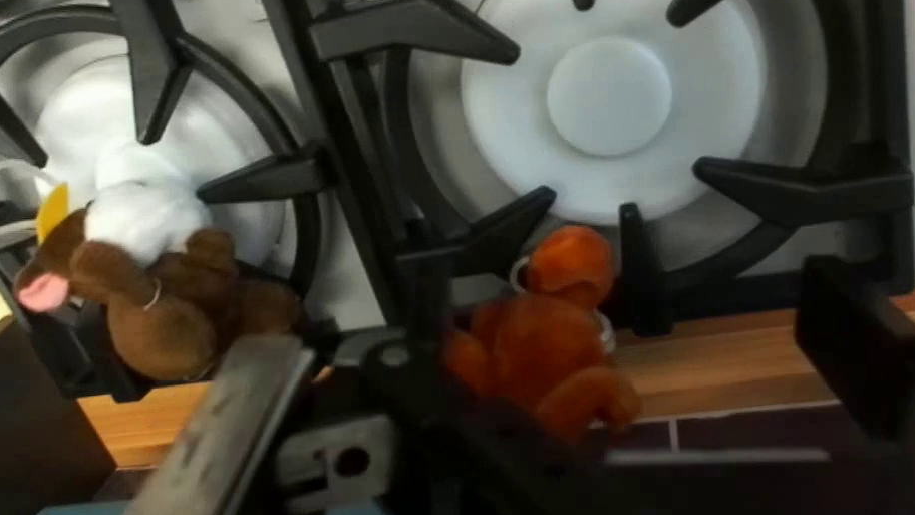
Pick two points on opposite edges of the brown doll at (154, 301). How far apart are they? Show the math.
Physical size ≈ 3.6 cm
Opposite edges: (122, 359), (196, 231)
Size in pixels = √((196 - 122)² + (359 - 231)²) = 148 px
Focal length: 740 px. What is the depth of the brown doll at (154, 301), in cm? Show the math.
Depth = focal length · physical size / size in pixels = 740 · 3.6 / 148 = 18.0 cm
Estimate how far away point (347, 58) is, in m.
0.187
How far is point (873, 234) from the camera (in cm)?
19.5
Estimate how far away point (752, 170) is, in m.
0.179
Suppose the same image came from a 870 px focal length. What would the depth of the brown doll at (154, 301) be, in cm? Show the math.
Depth = focal length · physical size / size in pixels = 870 · 3.6 / 148 = 21.2 cm
